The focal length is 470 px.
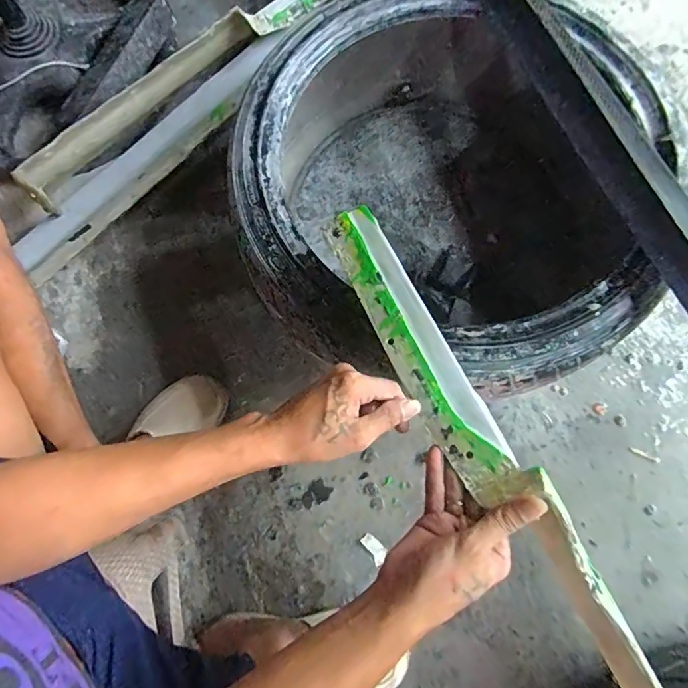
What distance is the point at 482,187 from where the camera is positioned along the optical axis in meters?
0.820

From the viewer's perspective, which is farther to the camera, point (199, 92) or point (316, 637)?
point (199, 92)

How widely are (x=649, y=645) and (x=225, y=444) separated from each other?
68.7 cm

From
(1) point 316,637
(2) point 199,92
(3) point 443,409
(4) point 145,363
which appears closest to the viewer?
(1) point 316,637

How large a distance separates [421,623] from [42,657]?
10.71 inches

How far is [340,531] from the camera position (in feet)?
2.330

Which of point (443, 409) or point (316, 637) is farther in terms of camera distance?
point (443, 409)

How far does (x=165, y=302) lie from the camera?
2.583 feet

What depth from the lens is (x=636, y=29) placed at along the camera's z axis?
0.914 m

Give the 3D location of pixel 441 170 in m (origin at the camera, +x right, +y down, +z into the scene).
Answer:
(0.174, -0.314, 0.848)

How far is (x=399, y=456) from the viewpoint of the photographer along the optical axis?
72.9cm

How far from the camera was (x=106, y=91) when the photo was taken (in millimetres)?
767

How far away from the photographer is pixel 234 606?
26.77 inches

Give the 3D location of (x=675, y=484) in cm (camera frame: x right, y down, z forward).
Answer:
(49.1, 20.7, 73.2)

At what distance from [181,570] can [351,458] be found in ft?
0.964

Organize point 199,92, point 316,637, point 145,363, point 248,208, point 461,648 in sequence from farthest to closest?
point 199,92, point 145,363, point 461,648, point 248,208, point 316,637

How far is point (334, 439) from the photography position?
39.4 cm

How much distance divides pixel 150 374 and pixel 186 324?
100mm

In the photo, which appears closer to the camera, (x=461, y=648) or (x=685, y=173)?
(x=685, y=173)

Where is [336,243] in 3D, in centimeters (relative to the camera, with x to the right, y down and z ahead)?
(-0.8, -10.5, 48.8)

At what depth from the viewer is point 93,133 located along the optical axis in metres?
0.729

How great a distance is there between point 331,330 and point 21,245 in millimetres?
594

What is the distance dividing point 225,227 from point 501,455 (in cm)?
60.9
